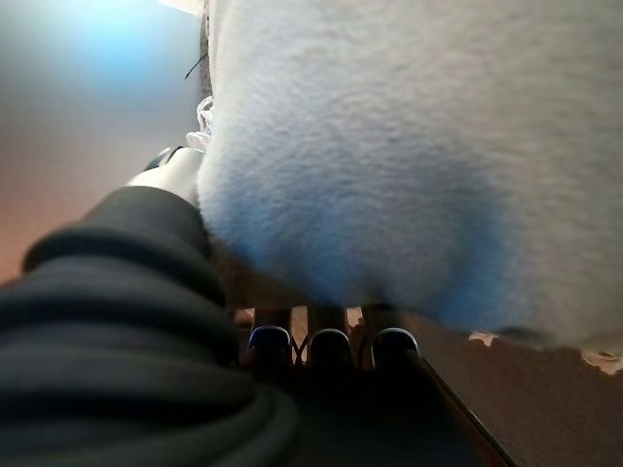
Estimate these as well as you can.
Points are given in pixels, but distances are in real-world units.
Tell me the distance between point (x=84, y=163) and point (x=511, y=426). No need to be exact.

1.11 metres.

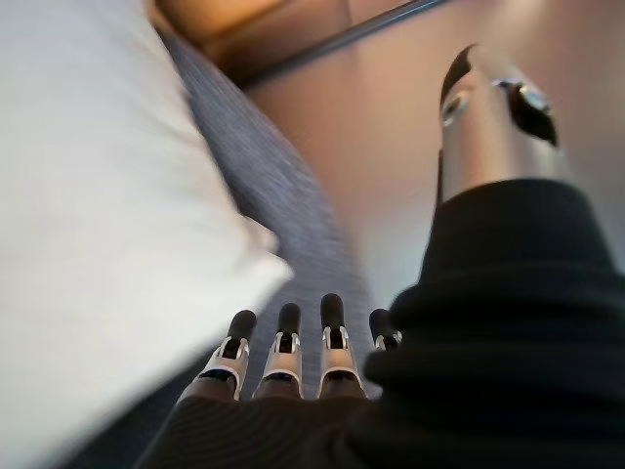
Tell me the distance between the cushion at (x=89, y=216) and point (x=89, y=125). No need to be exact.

0.06 metres.

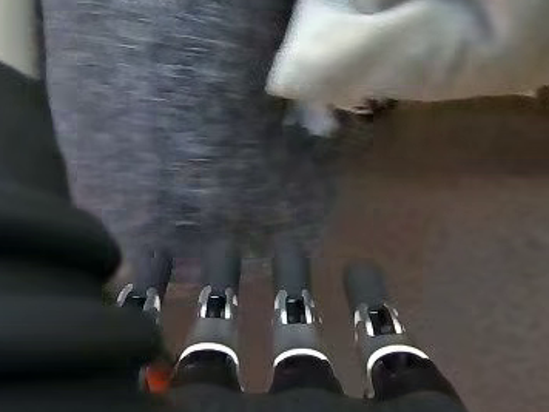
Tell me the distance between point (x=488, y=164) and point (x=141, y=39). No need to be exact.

0.39 metres.

